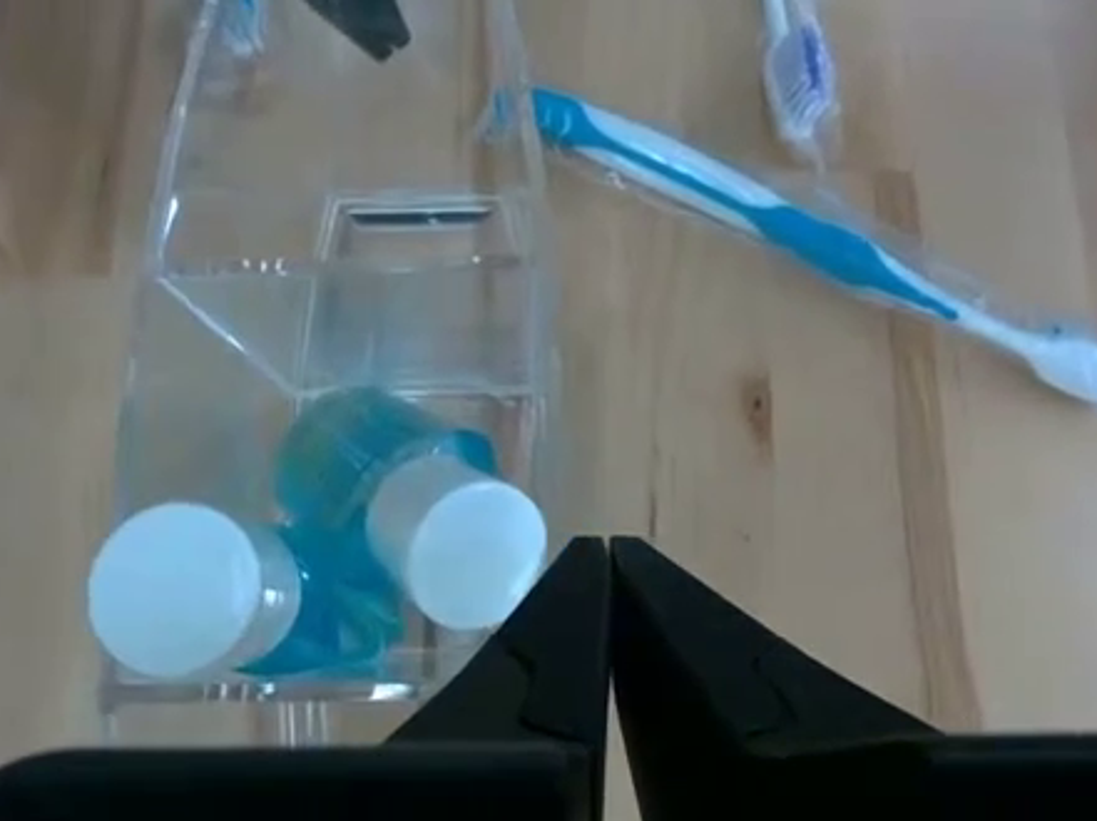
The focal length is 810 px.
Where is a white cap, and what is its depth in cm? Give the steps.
Position in the image: (190, 575)
Opposite edges: (194, 506), (194, 672)
Apparent size = 672 - 506 = 166 px
Real size ≈ 2.2 cm
Distance from the camera = focal length * real size / apparent size = 810 * 2.2 / 166 = 10.7 cm
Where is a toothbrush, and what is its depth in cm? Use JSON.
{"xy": [1075, 361], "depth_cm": 19.9}
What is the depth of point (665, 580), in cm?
9.0
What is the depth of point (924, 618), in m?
0.199
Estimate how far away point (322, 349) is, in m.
0.212
